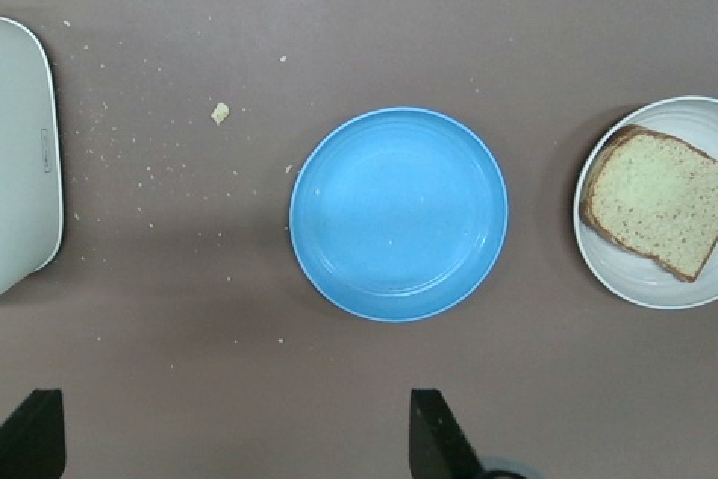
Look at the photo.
<question>Give me the range from the camera to the blue plate. (in cm) Tell me briefly.</question>
<answer>Close to 54.5 centimetres.</answer>
<question>will need to grip the blue plate, how wide is it
(in cm) Tell me briefly.</question>
<answer>Roughly 19.9 centimetres.</answer>
